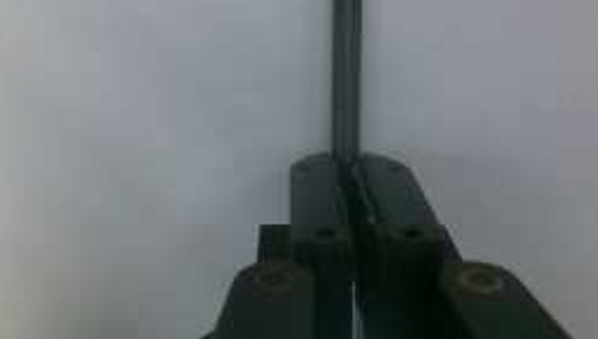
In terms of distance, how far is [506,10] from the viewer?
105 mm

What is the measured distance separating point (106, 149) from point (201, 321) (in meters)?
0.04

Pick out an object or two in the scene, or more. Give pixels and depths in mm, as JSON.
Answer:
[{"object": "rod", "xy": [344, 25], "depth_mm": 106}]

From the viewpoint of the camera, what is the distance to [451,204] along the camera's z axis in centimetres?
11.0

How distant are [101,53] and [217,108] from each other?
2.8 centimetres

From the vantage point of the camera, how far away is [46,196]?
0.12m

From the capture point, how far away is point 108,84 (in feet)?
0.37

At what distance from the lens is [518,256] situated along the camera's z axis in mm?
111

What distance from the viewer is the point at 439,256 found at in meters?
0.07

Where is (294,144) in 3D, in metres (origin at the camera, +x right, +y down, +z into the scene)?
(-0.001, -0.005, 0.111)

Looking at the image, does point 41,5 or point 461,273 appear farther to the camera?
point 41,5

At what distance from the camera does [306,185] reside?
0.281 ft

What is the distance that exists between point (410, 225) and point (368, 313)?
0.055ft

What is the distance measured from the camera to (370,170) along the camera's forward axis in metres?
0.09

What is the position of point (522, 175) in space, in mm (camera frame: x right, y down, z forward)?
(47, 1, 108)

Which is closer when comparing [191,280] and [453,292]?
[453,292]

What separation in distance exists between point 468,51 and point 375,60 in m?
0.02
